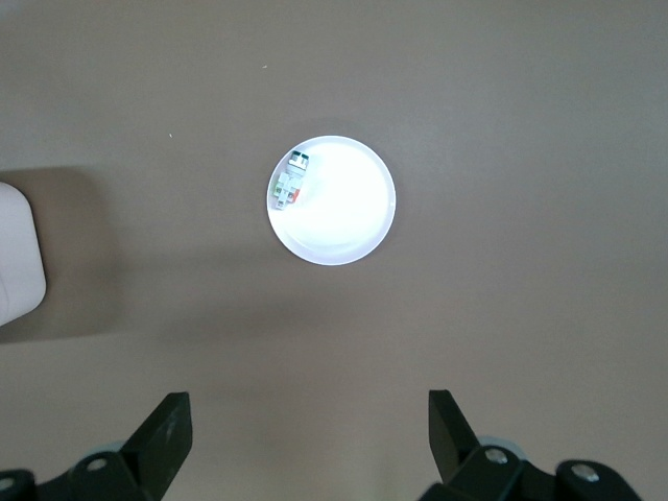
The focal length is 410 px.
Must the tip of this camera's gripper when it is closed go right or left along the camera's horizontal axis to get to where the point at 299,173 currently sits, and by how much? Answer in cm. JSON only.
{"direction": "left", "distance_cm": 4.1}

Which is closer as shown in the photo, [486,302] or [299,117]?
[299,117]

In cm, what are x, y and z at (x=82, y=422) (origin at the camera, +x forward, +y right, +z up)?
(64.2, -40.7, -27.3)

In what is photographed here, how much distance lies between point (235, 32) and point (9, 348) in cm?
59.1

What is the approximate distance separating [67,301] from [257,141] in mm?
382

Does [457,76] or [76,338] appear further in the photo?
[76,338]

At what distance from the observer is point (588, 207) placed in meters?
0.60

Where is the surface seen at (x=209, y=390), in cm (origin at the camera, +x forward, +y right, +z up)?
(63.5, -20.1, -21.9)

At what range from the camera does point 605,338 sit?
2.052ft

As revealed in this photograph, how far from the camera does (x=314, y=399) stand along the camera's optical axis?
2.093ft

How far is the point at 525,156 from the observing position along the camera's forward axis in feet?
1.92

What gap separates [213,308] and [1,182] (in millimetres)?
359

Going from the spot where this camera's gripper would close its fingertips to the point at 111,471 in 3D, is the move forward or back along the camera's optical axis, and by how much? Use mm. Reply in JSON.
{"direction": "back", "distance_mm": 63}

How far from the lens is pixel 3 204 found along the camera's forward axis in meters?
0.53

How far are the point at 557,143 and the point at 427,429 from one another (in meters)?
0.48

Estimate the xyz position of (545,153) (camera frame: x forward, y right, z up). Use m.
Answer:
(0.586, 0.305, 0.144)

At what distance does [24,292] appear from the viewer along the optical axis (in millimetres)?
550

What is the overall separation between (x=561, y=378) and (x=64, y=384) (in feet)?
2.58

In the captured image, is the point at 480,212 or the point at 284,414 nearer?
the point at 480,212

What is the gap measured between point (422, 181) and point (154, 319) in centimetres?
45.6

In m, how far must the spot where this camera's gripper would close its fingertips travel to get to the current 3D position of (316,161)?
0.46

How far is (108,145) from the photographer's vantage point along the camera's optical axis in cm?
58.3

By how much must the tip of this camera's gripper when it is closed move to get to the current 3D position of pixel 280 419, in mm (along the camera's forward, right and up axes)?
(479, -79, -207)

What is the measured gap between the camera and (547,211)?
0.60m

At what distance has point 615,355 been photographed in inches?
24.78
